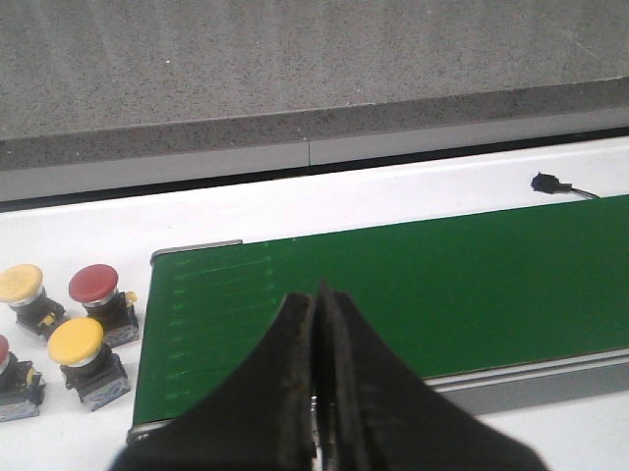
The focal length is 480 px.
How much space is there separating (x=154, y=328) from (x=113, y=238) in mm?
202

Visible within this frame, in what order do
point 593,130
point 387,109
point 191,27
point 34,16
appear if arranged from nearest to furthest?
1. point 387,109
2. point 593,130
3. point 191,27
4. point 34,16

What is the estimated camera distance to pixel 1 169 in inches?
21.00

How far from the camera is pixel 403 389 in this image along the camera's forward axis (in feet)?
0.244

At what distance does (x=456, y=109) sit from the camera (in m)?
0.568

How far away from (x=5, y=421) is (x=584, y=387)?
0.454 metres

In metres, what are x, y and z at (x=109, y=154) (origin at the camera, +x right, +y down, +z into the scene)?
(-0.230, -0.066, 0.541)

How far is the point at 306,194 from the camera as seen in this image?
57.9 centimetres

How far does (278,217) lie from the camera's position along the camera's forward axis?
550mm

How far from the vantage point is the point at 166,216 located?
0.556 meters

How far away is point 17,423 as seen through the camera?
15.16 inches

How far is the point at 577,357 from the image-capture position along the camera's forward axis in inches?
13.34

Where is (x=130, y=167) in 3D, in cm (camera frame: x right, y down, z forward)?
(-21.5, -5.4, 56.4)

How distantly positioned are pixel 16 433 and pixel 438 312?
13.48 inches

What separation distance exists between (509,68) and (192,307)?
0.463 m

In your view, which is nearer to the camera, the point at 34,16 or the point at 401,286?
the point at 401,286

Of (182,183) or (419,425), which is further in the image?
(182,183)

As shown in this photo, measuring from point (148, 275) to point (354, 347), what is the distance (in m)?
0.442

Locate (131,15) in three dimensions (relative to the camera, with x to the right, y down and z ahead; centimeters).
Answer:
(-28.2, -30.5, 74.4)

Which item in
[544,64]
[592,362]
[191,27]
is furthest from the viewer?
[191,27]

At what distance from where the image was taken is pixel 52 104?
557mm

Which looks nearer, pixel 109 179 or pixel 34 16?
pixel 109 179

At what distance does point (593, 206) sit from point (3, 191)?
2.044 ft
